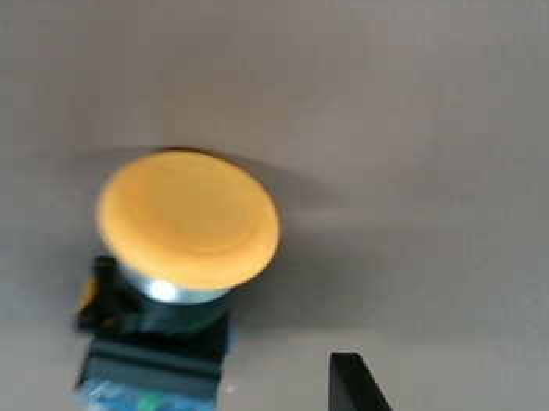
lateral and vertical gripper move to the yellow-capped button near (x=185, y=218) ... Right: 0.3 inches; up: 1.9 inches.
